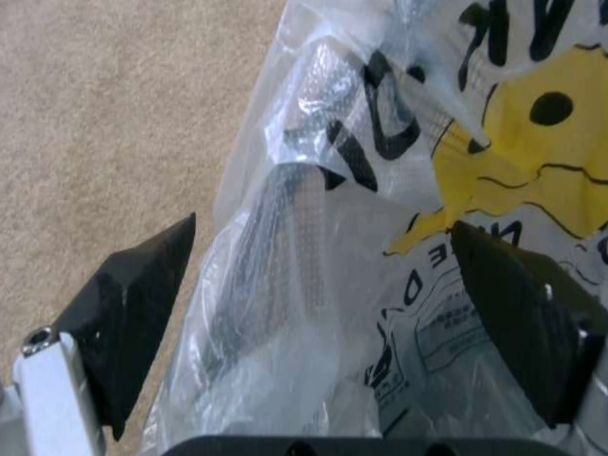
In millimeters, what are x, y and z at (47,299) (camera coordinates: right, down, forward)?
(-296, 62, 363)

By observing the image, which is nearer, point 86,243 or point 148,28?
point 86,243

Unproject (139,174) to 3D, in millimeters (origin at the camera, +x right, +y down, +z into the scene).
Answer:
(-204, -50, 396)

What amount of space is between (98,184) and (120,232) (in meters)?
0.062

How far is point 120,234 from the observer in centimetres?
37.7

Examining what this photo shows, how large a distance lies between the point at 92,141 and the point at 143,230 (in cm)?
12.6

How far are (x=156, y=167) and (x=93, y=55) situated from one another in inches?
6.59

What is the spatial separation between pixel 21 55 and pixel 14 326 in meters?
0.291

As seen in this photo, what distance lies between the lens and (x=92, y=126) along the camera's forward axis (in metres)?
0.417

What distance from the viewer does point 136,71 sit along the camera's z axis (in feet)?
1.407

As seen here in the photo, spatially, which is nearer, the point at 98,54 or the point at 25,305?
the point at 25,305

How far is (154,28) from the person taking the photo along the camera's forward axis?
1.434 ft

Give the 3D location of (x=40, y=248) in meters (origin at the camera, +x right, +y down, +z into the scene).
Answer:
(-0.317, 0.019, 0.380)

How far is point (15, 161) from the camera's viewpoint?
41.1 cm

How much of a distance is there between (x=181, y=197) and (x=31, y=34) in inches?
12.27

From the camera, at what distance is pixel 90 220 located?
385 mm

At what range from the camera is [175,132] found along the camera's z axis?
0.405 meters

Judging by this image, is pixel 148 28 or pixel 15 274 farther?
pixel 148 28

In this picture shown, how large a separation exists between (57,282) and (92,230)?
5.8cm

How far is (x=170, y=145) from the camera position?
40.2 cm
